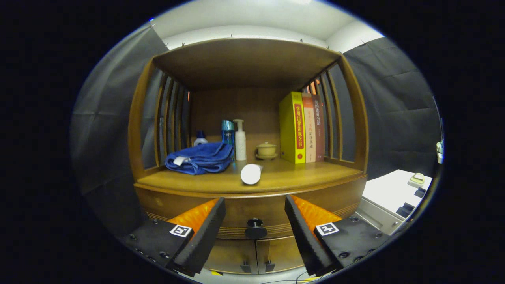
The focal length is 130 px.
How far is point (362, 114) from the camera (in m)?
0.25
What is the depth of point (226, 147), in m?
0.44
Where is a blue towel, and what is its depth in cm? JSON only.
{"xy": [209, 155], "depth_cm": 36.0}
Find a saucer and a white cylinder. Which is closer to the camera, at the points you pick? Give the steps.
Saucer: at (265, 157), depth ≈ 54.6 cm
White cylinder: at (251, 170), depth ≈ 25.2 cm
Depths: 25.2 < 54.6
Closer: white cylinder
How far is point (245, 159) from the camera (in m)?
0.59
